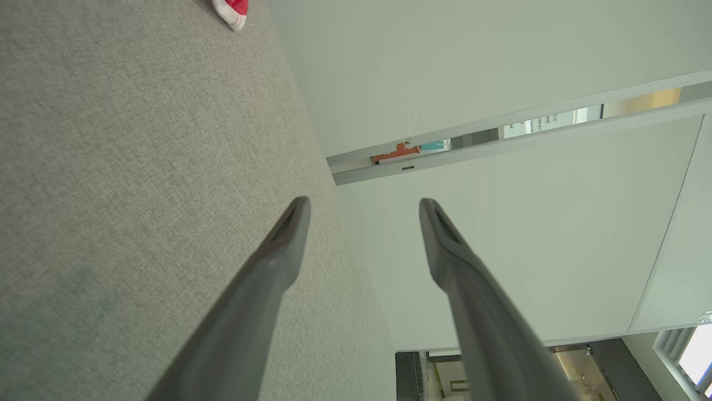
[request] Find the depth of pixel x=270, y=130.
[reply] 11.4 inches.
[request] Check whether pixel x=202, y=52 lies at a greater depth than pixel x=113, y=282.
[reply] Yes.
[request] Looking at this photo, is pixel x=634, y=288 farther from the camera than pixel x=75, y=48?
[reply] Yes.
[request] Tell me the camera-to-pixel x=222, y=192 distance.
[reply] 8.2 inches.
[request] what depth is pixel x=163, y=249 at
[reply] 6.2 inches.
